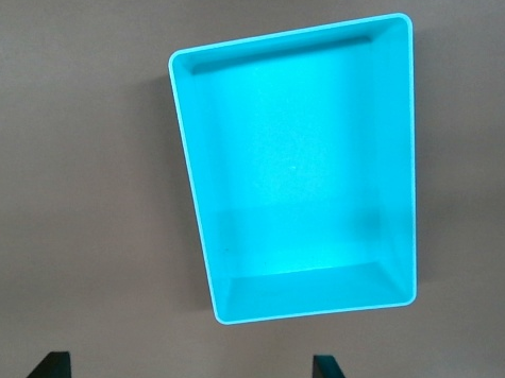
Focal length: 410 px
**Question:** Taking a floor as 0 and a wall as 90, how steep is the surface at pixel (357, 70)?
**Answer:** 1°

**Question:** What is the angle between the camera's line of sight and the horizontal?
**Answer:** 75°

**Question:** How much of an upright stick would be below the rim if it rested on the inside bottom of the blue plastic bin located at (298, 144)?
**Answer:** 10cm

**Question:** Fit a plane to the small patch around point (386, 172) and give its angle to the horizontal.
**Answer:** 86°

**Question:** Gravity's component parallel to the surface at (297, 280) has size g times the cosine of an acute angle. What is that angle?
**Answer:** 2°

